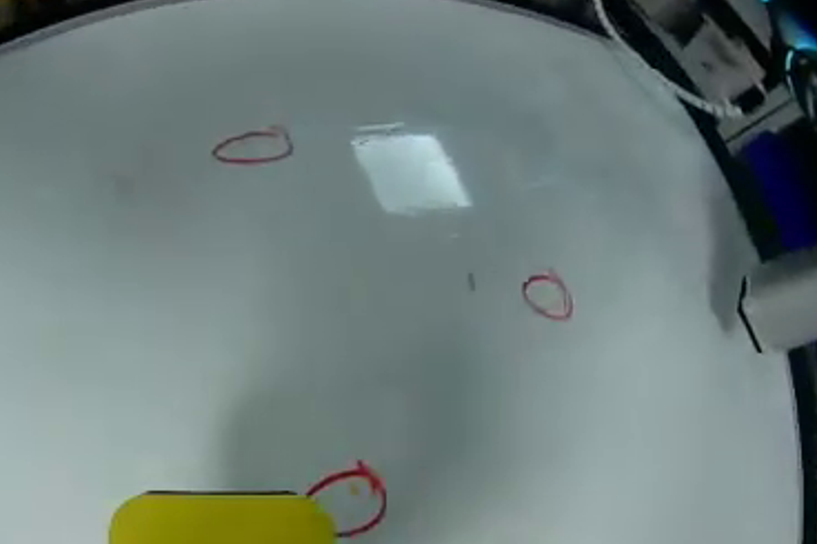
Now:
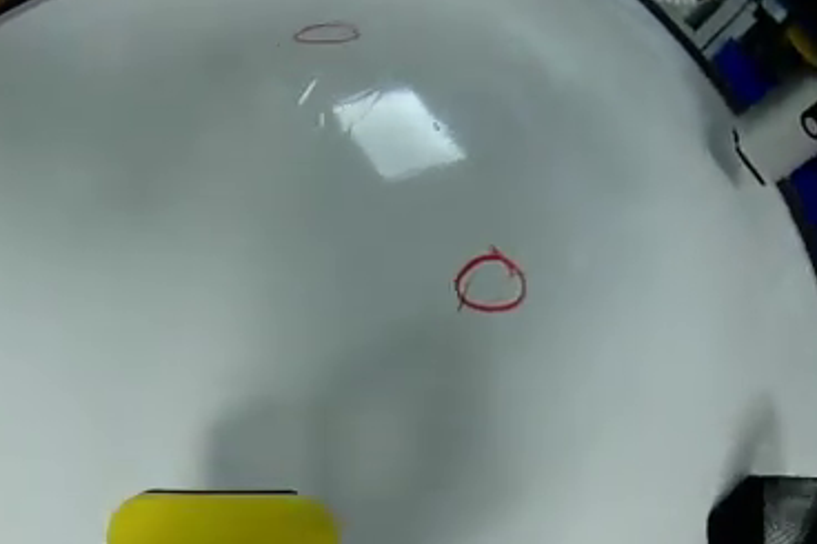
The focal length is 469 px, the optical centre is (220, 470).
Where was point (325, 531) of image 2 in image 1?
moved
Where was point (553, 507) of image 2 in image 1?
out of view
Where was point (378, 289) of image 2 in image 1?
hidden
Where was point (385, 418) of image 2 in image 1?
out of view
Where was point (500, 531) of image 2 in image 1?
out of view
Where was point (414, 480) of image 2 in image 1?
out of view
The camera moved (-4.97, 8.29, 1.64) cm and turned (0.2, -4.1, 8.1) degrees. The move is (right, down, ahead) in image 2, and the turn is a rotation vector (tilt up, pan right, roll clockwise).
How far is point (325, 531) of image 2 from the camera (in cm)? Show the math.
Same point in image 1: it moved, so can't triangulate
Depth by eye: about 9.2 cm
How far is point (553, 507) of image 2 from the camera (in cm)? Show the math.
Same point in image 1: out of view, so can't triangulate
Depth by eye: about 15.7 cm
